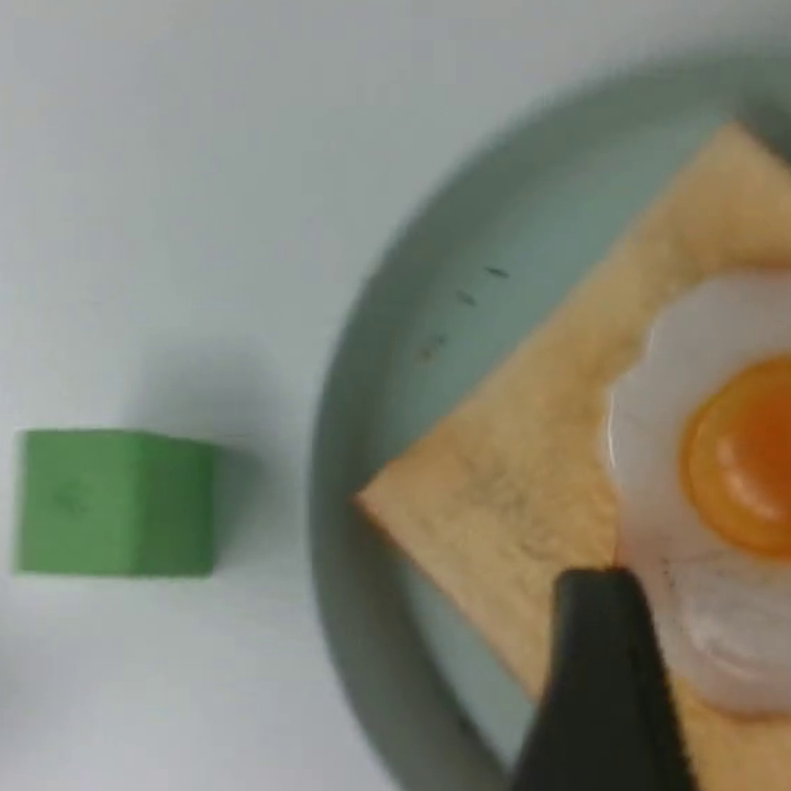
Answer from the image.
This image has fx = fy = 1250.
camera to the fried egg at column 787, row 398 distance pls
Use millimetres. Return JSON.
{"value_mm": 239}

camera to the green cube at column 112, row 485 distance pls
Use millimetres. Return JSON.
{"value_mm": 292}

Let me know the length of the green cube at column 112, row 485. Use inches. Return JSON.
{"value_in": 1.9}

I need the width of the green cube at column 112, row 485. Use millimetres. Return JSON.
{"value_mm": 33}

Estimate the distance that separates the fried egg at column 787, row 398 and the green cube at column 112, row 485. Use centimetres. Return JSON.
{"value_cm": 15.2}

